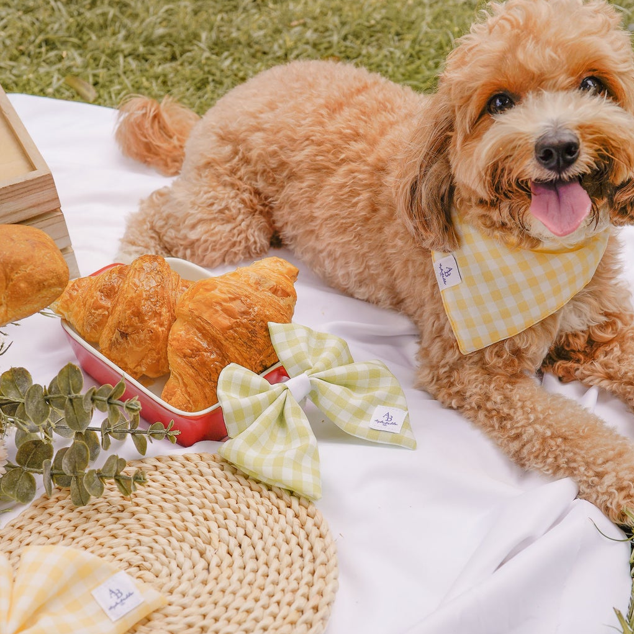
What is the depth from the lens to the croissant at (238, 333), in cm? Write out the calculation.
Opposite edges: (163, 398), (297, 269)
Physical span across the line of sight: about 11.9 cm
Span in the image = sqrt((297 - 163)^2 + (398 - 269)^2) = 186 px
Focal length: about 1270 px
Depth = focal length * physical span / span in the image = 1270 * 11.9 / 186 = 81.3 cm
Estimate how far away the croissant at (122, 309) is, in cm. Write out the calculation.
Opposite edges: (65, 290), (168, 370)
Physical span across the line of sight: about 8.6 cm
Span in the image = sqrt((168 - 65)^2 + (370 - 290)^2) = 130 px
Depth = focal length * physical span / span in the image = 1270 * 8.6 / 130 = 84.0 cm
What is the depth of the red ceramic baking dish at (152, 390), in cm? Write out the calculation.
Opposite edges: (62, 319), (285, 378)
Physical span across the line of sight: about 14.9 cm
Span in the image = sqrt((285 - 62)^2 + (378 - 319)^2) = 231 px
Depth = focal length * physical span / span in the image = 1270 * 14.9 / 231 = 81.9 cm
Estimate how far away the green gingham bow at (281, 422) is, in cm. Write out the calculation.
Opposite edges: (219, 405), (407, 405)
Physical span across the line of sight: about 12.0 cm
Span in the image = 407 - 219 = 188 px
Depth = focal length * physical span / span in the image = 1270 * 12.0 / 188 = 81.1 cm
